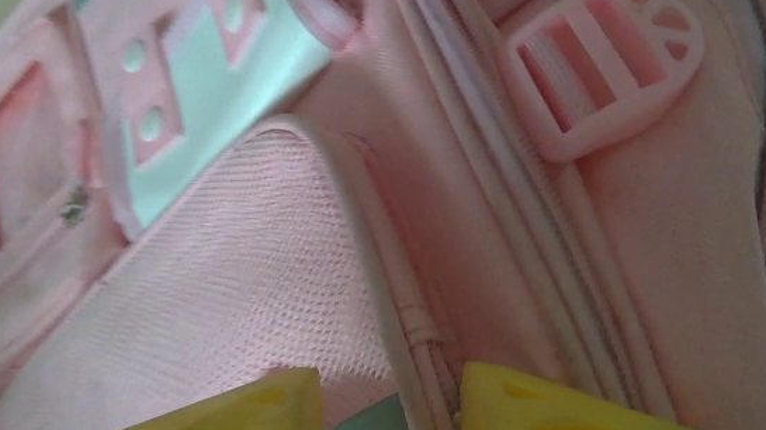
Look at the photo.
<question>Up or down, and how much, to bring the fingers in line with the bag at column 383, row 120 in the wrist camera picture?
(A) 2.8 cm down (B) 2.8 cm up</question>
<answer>B</answer>
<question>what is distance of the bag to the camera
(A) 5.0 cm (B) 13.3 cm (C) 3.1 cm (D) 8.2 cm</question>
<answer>B</answer>
